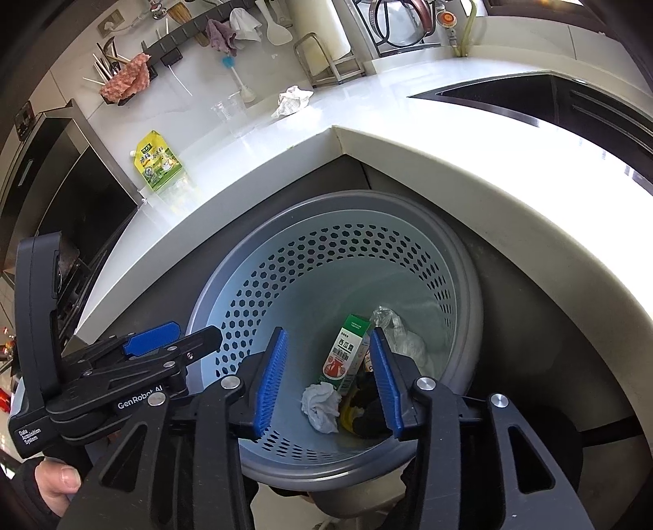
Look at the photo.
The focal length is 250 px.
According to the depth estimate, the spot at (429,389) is 7.1 cm from the camera.
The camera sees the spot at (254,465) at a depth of 12.0 cm.
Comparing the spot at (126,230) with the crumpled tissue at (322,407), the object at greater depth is the spot at (126,230).
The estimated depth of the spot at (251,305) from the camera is 30.1 cm.
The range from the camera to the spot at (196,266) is 27.6 cm.
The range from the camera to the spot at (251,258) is 28.5 cm.
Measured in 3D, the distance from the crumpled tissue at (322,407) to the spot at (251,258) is 22.1 cm.
